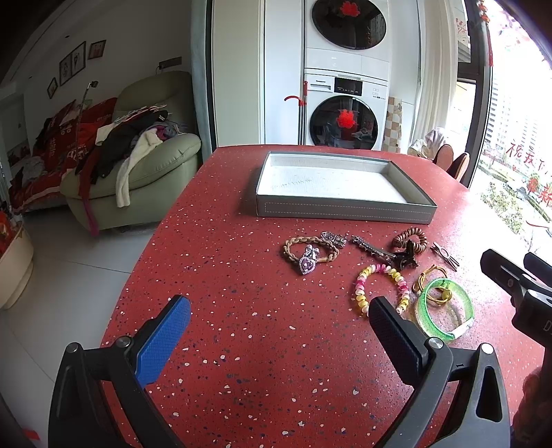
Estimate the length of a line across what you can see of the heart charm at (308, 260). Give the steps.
Real size ≈ 3.2 cm
Endpoints: (301, 274), (315, 248)
Size in the image = √((315 − 301)² + (274 − 248)²) = 30 px
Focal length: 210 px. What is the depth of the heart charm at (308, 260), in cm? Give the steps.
Depth = focal length × real size / size in the image = 210 × 3.2 / 30 = 22.4 cm
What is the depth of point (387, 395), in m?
0.117
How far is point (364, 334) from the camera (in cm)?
16.4
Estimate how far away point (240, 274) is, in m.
0.223
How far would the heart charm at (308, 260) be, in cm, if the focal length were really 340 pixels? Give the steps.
Depth = focal length × real size / size in the image = 340 × 3.2 / 30 = 36.3 cm
